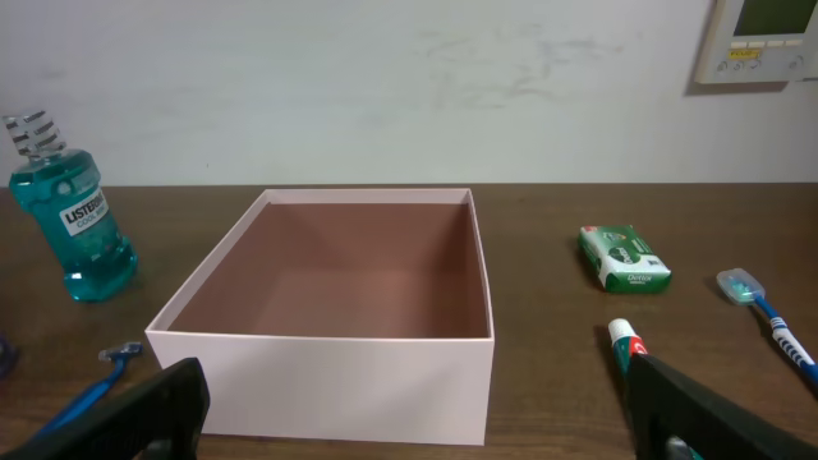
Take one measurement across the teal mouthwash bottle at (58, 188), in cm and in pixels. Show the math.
True span ≈ 17.5 cm
Edge pixels: (22, 116), (111, 294)
Span in the image = √((111 - 22)² + (294 - 116)²) = 199 px
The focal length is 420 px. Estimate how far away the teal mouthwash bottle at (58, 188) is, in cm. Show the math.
Distance = focal length × true span / span in the image = 420 × 17.5 / 199 = 36.9 cm
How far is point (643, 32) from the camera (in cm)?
52.3
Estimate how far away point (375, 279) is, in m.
0.42
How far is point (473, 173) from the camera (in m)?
0.63
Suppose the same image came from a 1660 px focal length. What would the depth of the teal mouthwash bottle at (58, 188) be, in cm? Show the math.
Distance = focal length × true span / span in the image = 1660 × 17.5 / 199 = 146.0 cm
